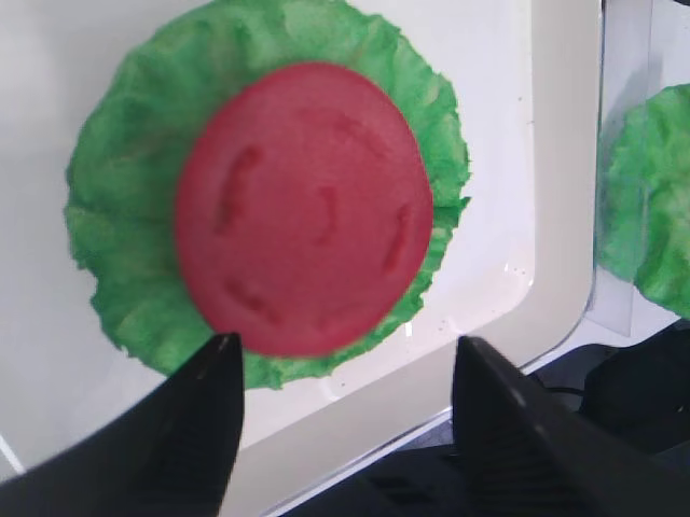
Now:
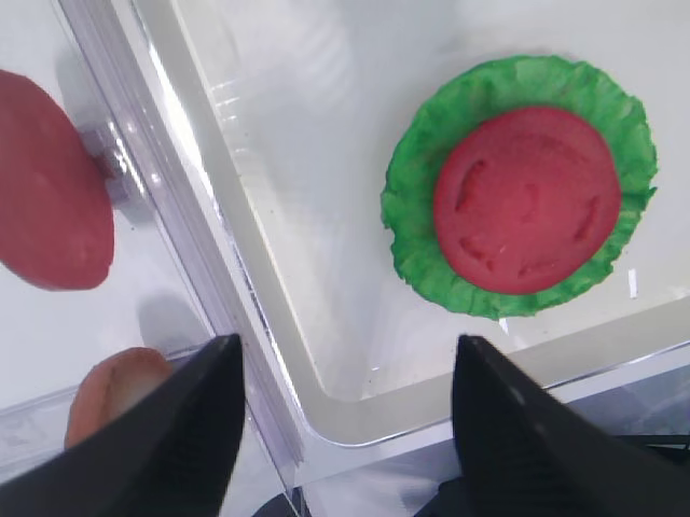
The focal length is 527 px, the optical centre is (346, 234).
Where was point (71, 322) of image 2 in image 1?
out of view
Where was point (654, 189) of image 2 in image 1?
[467, 199]
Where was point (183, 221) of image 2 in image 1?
out of view
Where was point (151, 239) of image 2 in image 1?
out of view
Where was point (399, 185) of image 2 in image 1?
[97, 194]
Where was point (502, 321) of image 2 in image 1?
[288, 385]
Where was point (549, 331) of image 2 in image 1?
[347, 384]
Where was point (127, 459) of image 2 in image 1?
on the gripper
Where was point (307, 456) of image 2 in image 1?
out of view
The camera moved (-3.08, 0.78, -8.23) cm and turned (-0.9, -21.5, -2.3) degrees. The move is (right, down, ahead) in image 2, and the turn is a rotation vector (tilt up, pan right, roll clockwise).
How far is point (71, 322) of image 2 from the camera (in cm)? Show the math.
Same point in image 1: out of view, so can't triangulate
Depth ≈ 25.7 cm
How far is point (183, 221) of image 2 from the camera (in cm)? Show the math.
Same point in image 1: out of view, so can't triangulate
Depth ≈ 24.5 cm
